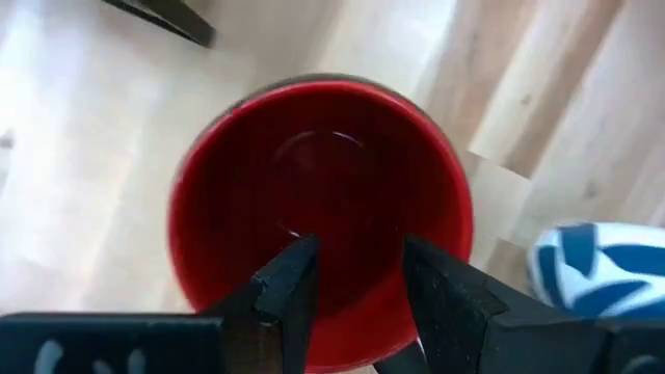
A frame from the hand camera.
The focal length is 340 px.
Are the gripper and the dark red mug aligned to within 0.03 m? Answer: Yes
Tell me the along-axis distance from the gripper's tips to the dark red mug. Answer: 0.076 m
